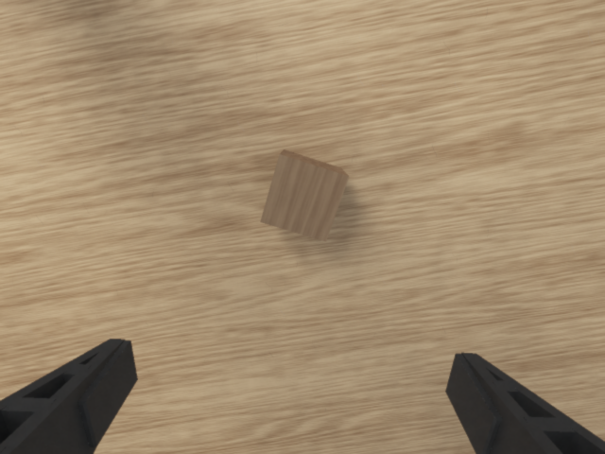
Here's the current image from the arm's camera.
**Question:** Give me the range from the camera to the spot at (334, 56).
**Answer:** Roughly 239 millimeters from the viewpoint.

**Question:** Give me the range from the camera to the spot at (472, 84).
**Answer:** Roughly 244 millimeters from the viewpoint.

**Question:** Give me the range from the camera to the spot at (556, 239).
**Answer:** Roughly 280 millimeters from the viewpoint.

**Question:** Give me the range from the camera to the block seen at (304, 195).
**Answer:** Roughly 220 millimeters from the viewpoint.

